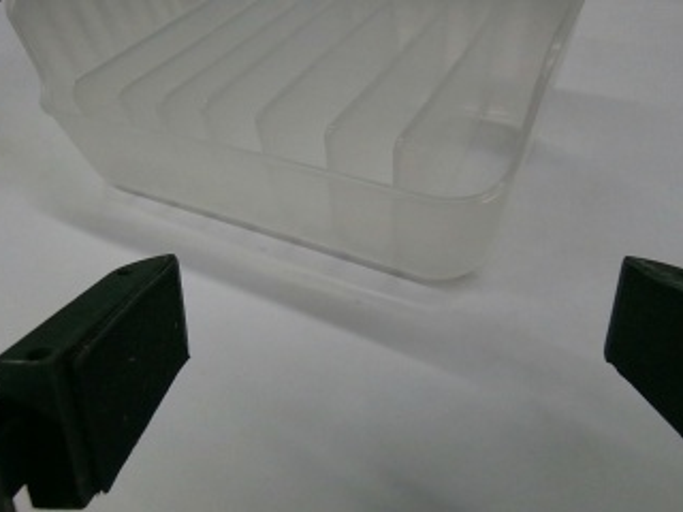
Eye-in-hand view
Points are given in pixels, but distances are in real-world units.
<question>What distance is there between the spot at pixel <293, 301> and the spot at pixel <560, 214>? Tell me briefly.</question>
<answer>Around 125 mm, point to point.</answer>
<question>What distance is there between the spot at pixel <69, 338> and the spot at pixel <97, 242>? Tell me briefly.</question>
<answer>Around 185 mm, point to point.</answer>
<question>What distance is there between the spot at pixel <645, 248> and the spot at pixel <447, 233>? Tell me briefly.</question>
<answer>Around 95 mm, point to point.</answer>
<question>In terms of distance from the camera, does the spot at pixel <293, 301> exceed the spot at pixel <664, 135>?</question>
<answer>no</answer>
